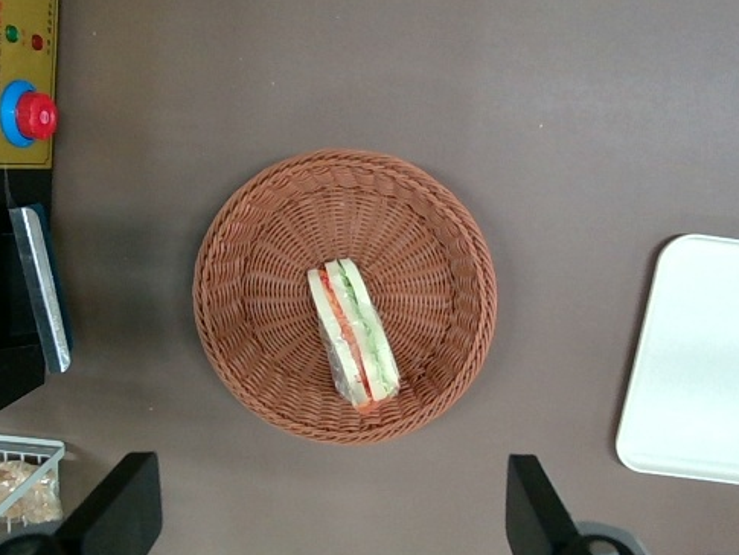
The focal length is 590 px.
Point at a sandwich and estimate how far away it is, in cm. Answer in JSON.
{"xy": [352, 334], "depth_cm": 54.4}
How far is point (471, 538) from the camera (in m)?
0.681
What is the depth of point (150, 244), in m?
0.622
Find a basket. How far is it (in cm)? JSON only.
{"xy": [258, 220], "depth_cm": 59.0}
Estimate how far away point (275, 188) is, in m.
0.570
